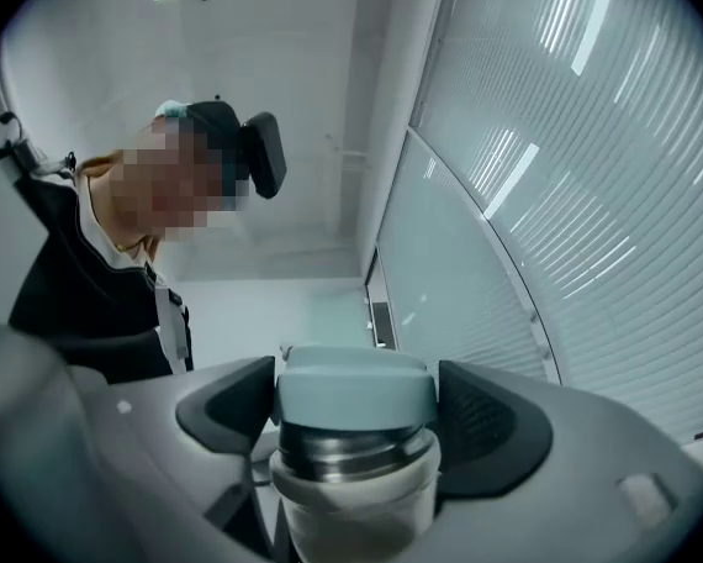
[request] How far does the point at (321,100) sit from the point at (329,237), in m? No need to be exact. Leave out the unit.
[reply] 2.1
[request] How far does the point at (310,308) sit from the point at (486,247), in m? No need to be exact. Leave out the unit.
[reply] 2.3
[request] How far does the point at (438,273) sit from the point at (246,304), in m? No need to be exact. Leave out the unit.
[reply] 2.5
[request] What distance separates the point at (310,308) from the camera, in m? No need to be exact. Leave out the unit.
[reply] 2.5
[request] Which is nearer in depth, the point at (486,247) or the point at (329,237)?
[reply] point at (486,247)
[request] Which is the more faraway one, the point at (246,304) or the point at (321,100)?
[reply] point at (246,304)
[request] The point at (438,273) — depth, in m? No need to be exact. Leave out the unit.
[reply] 0.8
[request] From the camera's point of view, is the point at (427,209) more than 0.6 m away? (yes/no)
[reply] Yes
